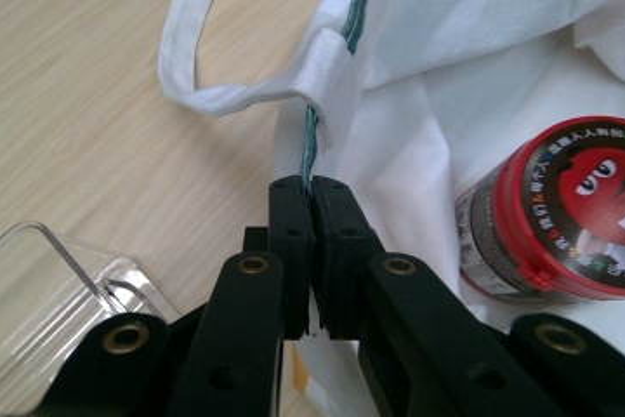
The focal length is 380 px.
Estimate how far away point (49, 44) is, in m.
0.27
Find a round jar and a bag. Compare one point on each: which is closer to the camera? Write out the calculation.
Round jar: pixel (552, 214), depth ~ 12.7 cm
Bag: pixel (558, 56), depth ~ 22.4 cm
Comparison: 12.7 < 22.4
Closer: round jar
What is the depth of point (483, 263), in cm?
16.4
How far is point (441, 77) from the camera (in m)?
0.23
